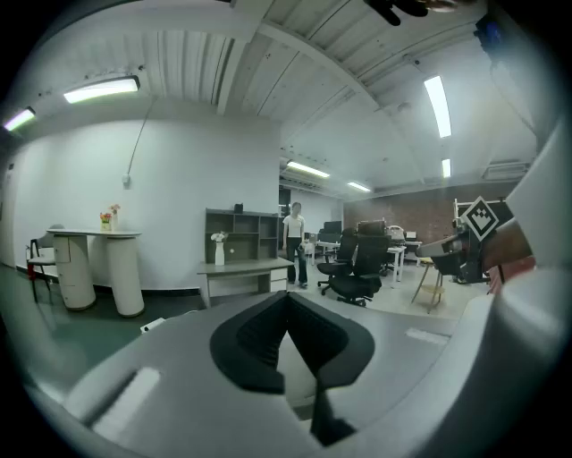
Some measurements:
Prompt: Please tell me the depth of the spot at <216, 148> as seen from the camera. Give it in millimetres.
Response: It's 1611 mm away.

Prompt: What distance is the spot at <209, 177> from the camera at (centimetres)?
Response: Somewhere near 157.8 cm.

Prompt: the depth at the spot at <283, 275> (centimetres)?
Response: 160.6 cm, roughly.

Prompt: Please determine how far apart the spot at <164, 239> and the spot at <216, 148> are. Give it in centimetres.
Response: About 139.1 cm.

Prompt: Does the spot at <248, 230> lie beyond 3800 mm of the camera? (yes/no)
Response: no

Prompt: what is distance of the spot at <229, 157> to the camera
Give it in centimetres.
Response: That's 170.4 cm.

